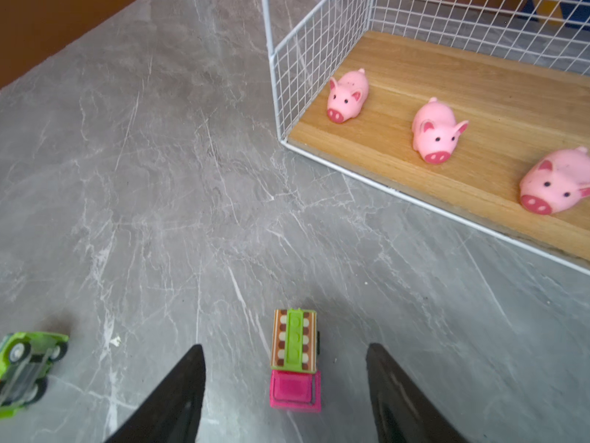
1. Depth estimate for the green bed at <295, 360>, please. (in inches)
5.3 in
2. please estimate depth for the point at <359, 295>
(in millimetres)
179 mm
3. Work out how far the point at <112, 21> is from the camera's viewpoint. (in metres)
0.393 m
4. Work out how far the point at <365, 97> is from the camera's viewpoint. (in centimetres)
23.1 cm
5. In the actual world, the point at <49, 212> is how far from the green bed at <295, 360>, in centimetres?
26.6 cm
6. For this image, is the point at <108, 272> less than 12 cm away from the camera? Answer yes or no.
No
